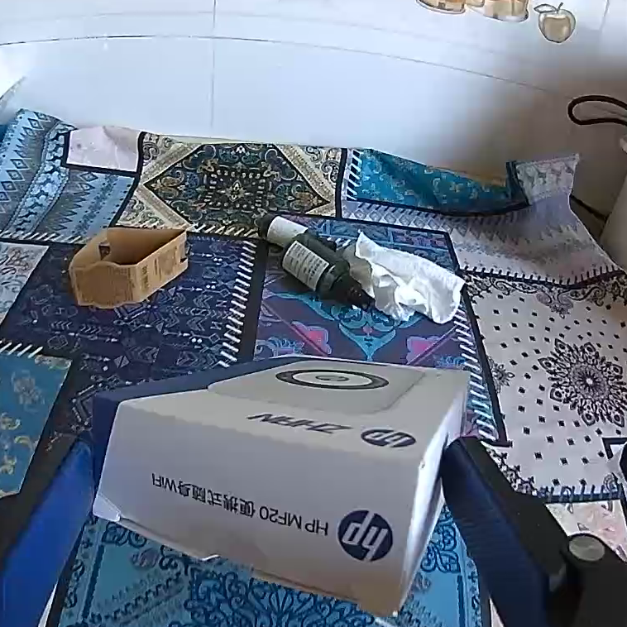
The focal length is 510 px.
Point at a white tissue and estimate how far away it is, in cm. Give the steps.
Position in the image: (403, 282)
Opposite edges: (352, 265), (457, 308)
Size in pixels = √((457 − 352)² + (308 − 265)²) = 113 px
Real size ≈ 10.0 cm
Depth = focal length × real size ÷ size in pixels = 510 × 10.0 ÷ 113 = 45.1 cm
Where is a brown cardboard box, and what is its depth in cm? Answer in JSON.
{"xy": [118, 267], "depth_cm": 40.0}
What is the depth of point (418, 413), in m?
0.114
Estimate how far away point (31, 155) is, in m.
0.524
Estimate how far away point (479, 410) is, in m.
0.369
